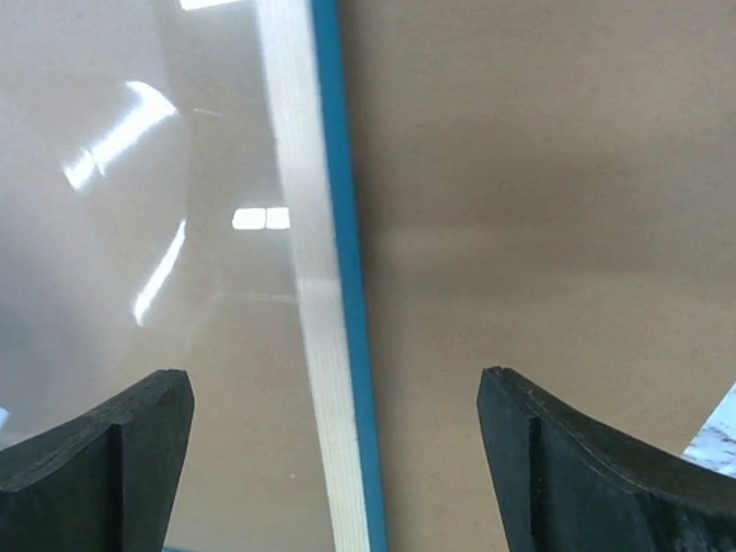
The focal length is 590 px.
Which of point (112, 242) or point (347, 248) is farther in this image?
point (112, 242)

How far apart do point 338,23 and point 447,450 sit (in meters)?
0.155

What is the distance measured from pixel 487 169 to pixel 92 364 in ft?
0.635

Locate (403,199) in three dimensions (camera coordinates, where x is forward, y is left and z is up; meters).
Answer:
(0.188, -0.011, 0.024)

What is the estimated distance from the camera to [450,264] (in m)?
0.193

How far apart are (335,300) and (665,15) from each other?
11.6cm

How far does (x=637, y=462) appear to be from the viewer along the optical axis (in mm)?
84

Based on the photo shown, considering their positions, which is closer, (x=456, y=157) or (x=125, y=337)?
(x=456, y=157)

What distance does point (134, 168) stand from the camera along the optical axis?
21.0cm

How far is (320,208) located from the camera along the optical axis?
172 mm

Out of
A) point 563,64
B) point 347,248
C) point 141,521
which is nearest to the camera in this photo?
point 141,521

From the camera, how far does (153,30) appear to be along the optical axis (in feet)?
0.611

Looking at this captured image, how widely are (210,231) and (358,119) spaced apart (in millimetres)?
70

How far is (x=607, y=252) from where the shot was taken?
17.8 centimetres

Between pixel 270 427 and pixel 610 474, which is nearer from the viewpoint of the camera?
pixel 610 474

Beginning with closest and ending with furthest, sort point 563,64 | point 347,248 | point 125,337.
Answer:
point 563,64
point 347,248
point 125,337

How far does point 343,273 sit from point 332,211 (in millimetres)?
21

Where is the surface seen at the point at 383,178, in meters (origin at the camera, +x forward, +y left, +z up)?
(0.186, -0.005, 0.030)

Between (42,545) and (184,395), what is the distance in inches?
2.57

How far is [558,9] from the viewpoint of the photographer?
155 millimetres

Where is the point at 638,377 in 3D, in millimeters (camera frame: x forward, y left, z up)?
(192, -88, -33)

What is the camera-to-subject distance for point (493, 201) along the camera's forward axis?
180 mm

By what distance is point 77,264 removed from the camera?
23.8 cm
